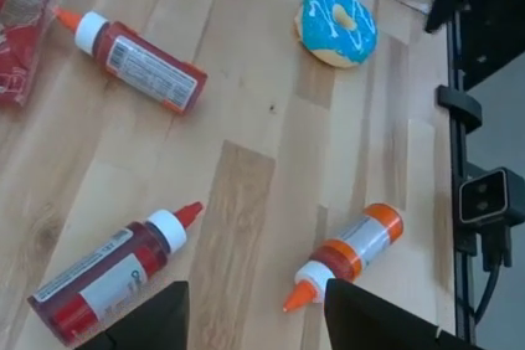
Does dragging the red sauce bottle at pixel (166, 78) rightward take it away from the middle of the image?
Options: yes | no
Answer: no
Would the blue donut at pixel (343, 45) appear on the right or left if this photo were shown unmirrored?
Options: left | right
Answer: right
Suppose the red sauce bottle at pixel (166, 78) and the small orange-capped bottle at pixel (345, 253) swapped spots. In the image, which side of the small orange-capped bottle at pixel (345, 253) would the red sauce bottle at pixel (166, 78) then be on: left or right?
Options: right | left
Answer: right
